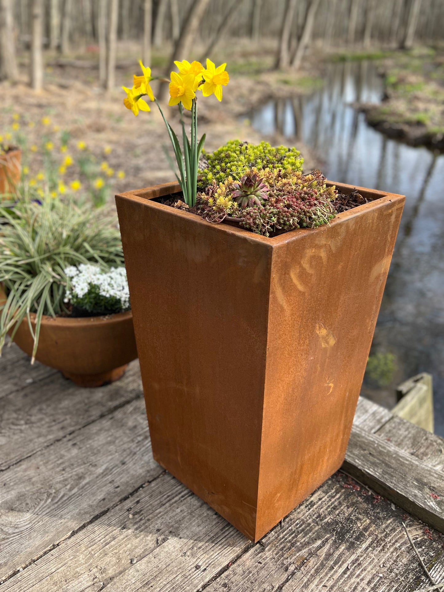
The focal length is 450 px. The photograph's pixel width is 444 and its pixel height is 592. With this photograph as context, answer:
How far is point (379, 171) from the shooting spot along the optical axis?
25.5ft

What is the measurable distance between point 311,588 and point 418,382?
1.41 meters

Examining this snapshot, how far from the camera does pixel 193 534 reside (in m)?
1.28

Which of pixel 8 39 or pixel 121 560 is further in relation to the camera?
pixel 8 39

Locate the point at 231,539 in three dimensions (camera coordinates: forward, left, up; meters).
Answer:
(1.27, -0.03, -0.69)

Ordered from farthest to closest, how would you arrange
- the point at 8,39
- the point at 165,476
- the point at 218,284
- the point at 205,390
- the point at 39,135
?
the point at 8,39 > the point at 39,135 > the point at 165,476 > the point at 205,390 > the point at 218,284

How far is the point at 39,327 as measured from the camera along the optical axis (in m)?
1.61

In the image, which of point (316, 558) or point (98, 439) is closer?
point (316, 558)

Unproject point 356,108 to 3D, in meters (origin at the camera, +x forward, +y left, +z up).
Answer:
(13.31, -3.97, 5.53)

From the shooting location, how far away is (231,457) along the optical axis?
121 cm

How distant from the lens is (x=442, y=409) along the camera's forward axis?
3.15 m

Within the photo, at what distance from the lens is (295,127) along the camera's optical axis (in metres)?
10.7

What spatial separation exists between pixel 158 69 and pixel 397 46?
2287 cm

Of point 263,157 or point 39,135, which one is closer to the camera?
point 263,157

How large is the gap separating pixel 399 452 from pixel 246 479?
594 millimetres

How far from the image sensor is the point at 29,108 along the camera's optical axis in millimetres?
8383

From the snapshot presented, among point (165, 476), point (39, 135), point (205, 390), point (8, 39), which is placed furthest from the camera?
point (8, 39)

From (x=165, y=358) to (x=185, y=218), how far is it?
1.47 ft

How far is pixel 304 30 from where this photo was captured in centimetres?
1902

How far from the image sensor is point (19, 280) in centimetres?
179

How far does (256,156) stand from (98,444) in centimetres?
111

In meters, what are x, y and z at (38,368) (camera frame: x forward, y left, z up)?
(1.98, 0.81, -0.32)

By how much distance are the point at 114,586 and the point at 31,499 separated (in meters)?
0.41
